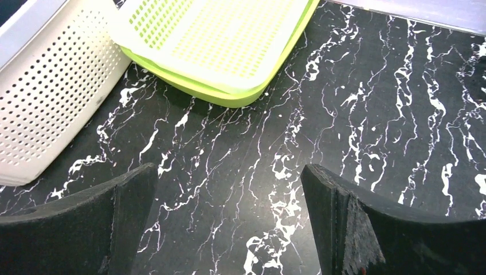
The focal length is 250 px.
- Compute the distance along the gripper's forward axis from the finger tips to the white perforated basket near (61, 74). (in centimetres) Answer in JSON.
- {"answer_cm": 21.9}
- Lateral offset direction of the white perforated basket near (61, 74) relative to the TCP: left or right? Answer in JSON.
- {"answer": "left"}
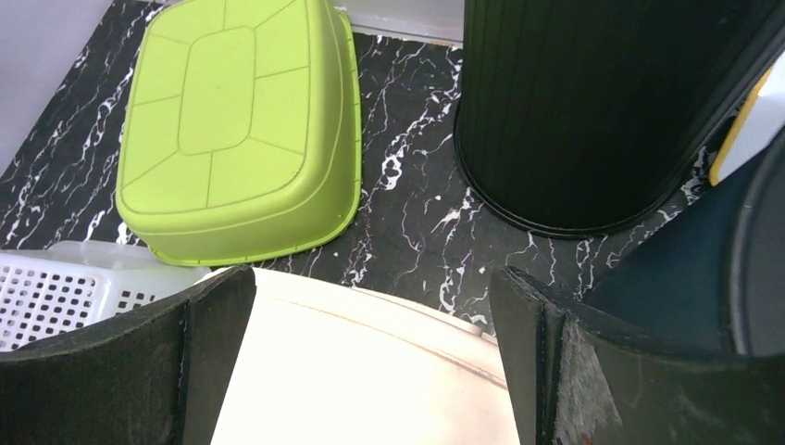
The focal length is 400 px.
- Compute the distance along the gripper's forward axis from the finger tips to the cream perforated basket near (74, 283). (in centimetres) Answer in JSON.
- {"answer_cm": 11.9}
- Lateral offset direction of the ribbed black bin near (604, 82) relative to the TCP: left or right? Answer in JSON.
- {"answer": "right"}
